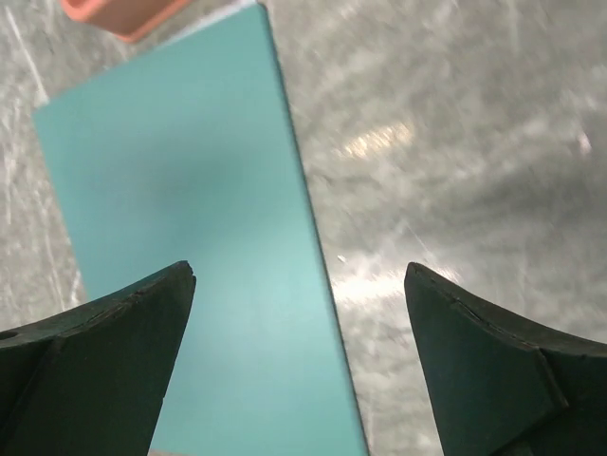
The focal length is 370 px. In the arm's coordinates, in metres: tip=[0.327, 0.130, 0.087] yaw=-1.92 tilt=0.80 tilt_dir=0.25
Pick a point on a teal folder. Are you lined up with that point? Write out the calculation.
Teal folder: at (172, 156)
Going straight down, the gripper lands at: (369, 232)
Error right in the picture ≈ -0.144 m
Error up in the picture ≈ 0.040 m
Picture right, in the arm's axes = (cos(yaw), sin(yaw)) = (cos(-1.92), sin(-1.92)) = (-0.342, -0.940)
Picture up, in the arm's axes = (-sin(yaw), cos(yaw)) = (0.940, -0.342)
Move = error right × picture right + error up × picture up = -0.144 × (-0.342, -0.940) + 0.040 × (0.940, -0.342) = (0.087, 0.122) m
Goal = tip + move = (0.327, 0.130) + (0.087, 0.122) = (0.414, 0.252) m
Distance to move = √(0.087² + 0.122²) = 0.150 m
Lined up (within 0.02 m)? 0.150 ≥ 0.02, so no
